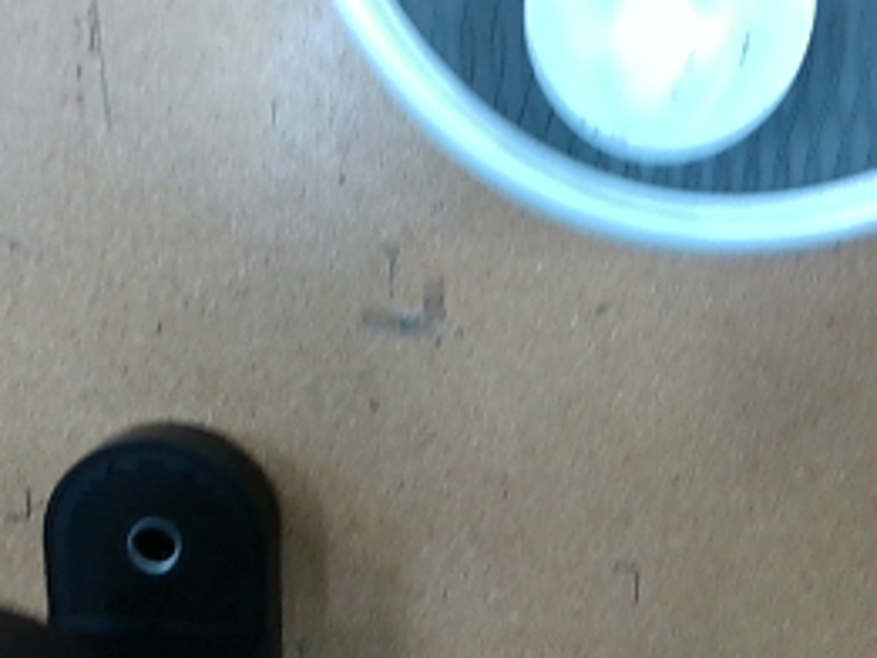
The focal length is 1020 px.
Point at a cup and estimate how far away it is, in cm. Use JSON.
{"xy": [670, 35], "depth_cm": 32.3}
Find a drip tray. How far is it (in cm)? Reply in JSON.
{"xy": [455, 41], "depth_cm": 34.1}
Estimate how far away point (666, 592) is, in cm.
57.7
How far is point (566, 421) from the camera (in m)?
0.56
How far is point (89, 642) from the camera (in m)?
0.55
